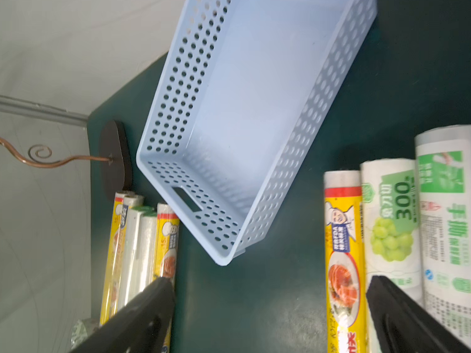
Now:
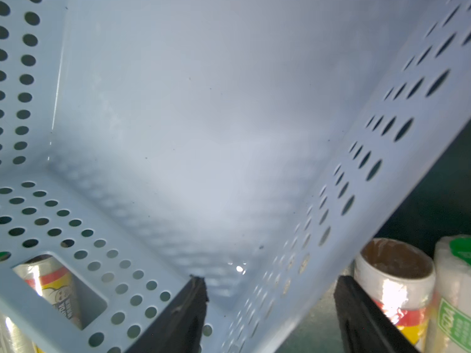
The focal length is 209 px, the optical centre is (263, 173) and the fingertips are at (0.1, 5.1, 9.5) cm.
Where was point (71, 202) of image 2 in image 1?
[190, 173]
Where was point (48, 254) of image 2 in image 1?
[181, 187]
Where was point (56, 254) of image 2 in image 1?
[184, 188]
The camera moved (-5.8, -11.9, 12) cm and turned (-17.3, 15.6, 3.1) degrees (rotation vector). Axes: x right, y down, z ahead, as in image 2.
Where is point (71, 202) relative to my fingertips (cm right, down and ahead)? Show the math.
Same point in image 1: (190, 173)
Lens distortion: small
Corrected for the turn = (190, 173) rotated by (17.3, -15.6, -3.1) degrees = (109, 109)
Disparity in y = 109 − 202 = -93 px
Pixels from centre = 109 − 173 = -64 px
Depth = (focal length × move down − pixels from centre × move ahead) / disparity = (209 × (-11.9) − (-64) × 12) / (-93) = (-2487.1 − (-768)) / (-93) = -1719.1 / (-93) = 18.5 cm
Right of the camera ≈ -17.1 cm
Down from the camera ≈ 2.4 cm
From the fingertips = (right, down, depth) − fingertips = (-17.1, 2.4, 18.5) − (0.1, 5.1, 9.5) = (-17.2, -2.7, 9.0) cm
Would closing now pinch that exact spot? no
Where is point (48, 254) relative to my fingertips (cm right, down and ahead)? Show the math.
Same point in image 1: (181, 187)
Lens distortion: small
Corrected for the turn = (181, 187) rotated by (17.3, -15.6, -3.1) degrees = (101, 127)
Disparity in y = 127 − 254 = -127 px
Pixels from centre = 127 − 173 = -46 px
Depth = (focal length × move down − pixels from centre × move ahead) / disparity = (209 × (-11.9) − (-46) × 12) / (-127) = (-2487.1 − (-552)) / (-127) = -1935.1 / (-127) = 15.2 cm
Right of the camera ≈ -15.8 cm
Down from the camera ≈ 5.5 cm
From the fingertips = (right, down, depth) − fingertips = (-15.8, 5.5, 15.2) − (0.1, 5.1, 9.5) = (-15.9, 0.4, 5.7) cm
Would closing now pinch that exact spot? no
